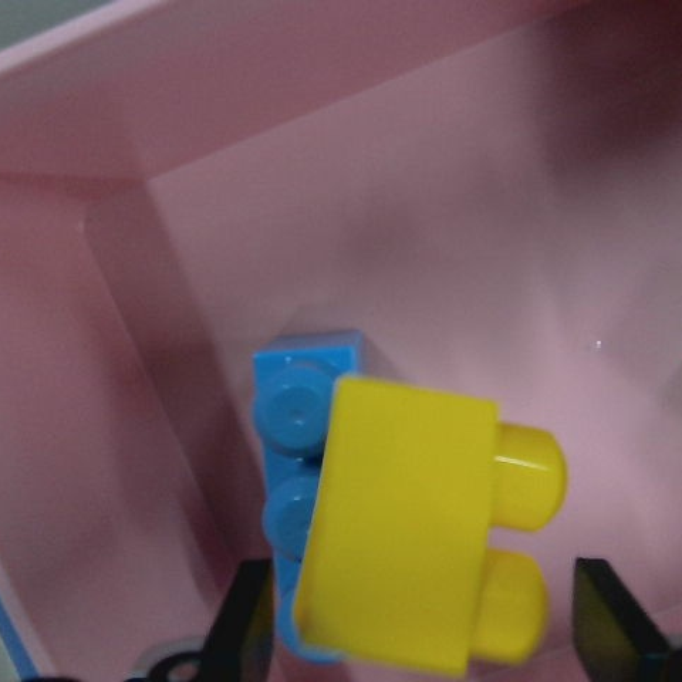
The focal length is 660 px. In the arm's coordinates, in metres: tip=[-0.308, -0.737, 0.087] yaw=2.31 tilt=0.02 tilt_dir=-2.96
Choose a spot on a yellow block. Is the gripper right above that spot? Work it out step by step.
Yellow block: at (404, 586)
Spot straight below the gripper: (428, 579)
Offset right in the image ≈ -0.007 m
Offset up in the image ≈ 0.007 m
Image right, in the arm's axes = (cos(yaw), sin(yaw)) = (cos(2.31), sin(2.31)) = (-0.674, 0.739)
Image up, in the arm's axes = (-sin(yaw), cos(yaw)) = (-0.739, -0.674)
Move = offset right · image right + offset up · image up = -0.007 · (-0.674, 0.739) + 0.007 · (-0.739, -0.674) = (0.000, -0.010) m
New position = tip + move = (-0.308, -0.737) + (0.000, -0.010) = (-0.308, -0.747) m
Distance to move = √(0.000² + (-0.010)²) = 0.010 m
Lined up (within 0.02 m)? 0.010 < 0.02, so yes
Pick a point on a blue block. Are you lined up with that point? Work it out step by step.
Blue block: at (299, 368)
Spot straight below the gripper: (428, 579)
Offset right in the image ≈ -0.033 m
Offset up in the image ≈ 0.048 m
Image right, in the arm's axes = (cos(yaw), sin(yaw)) = (cos(2.31), sin(2.31)) = (-0.674, 0.739)
Image up, in the arm's axes = (-sin(yaw), cos(yaw)) = (-0.739, -0.674)
Move = offset right · image right + offset up · image up = -0.033 · (-0.674, 0.739) + 0.048 · (-0.739, -0.674) = (-0.013, -0.057) m
New position = tip + move = (-0.308, -0.737) + (-0.013, -0.057) = (-0.321, -0.794) m
Distance to move = √((-0.013)² + (-0.057)²) = 0.058 m
Lined up (within 0.02 m)? 0.058 ≥ 0.02, so no
